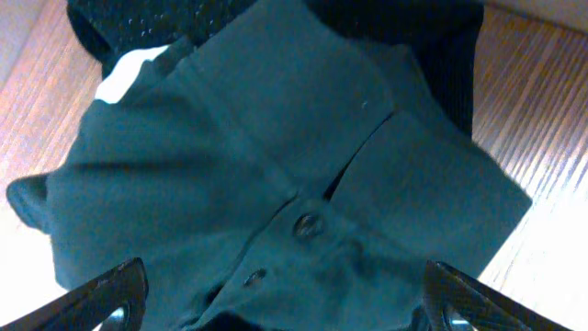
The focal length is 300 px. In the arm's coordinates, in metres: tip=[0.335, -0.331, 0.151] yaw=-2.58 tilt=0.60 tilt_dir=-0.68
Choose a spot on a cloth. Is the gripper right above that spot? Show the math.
Cloth: at (119, 27)
Going straight down, the gripper lands at: (333, 231)
Error right in the image ≈ -0.165 m
Error up in the image ≈ 0.165 m
Image right, in the arm's axes = (cos(yaw), sin(yaw)) = (cos(-2.58), sin(-2.58)) = (-0.846, -0.533)
Image up, in the arm's axes = (-sin(yaw), cos(yaw)) = (0.533, -0.846)
Move = error right × image right + error up × image up = -0.165 × (-0.846, -0.533) + 0.165 × (0.533, -0.846) = (0.228, -0.052) m
Target = tip + move = (0.335, -0.331) + (0.228, -0.052) = (0.563, -0.383) m
Length of the move = √(0.228² + (-0.052)²) = 0.234 m
Lined up (within 0.02 m)? 0.234 ≥ 0.02, so no
